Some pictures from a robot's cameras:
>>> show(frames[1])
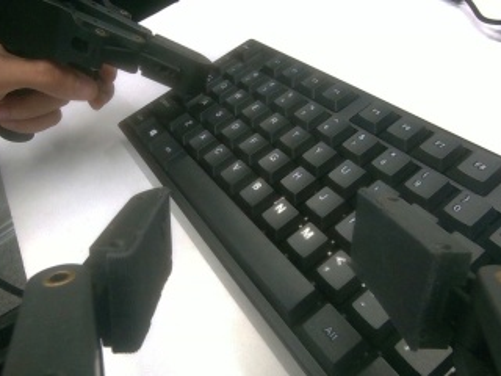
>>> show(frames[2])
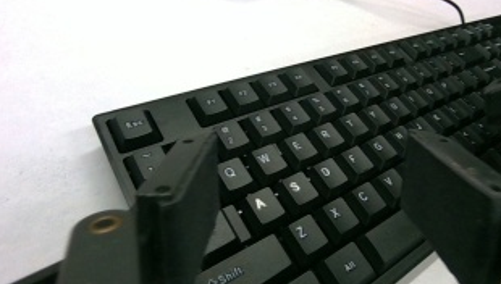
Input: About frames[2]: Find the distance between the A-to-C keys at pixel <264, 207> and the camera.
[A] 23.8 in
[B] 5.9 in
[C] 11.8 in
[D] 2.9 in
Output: B
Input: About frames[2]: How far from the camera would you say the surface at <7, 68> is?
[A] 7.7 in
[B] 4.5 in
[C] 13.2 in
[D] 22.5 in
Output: A
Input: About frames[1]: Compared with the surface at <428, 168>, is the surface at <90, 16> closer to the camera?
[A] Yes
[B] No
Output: B
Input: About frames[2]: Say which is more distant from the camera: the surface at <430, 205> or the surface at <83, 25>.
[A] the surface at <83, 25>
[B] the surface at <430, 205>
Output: A
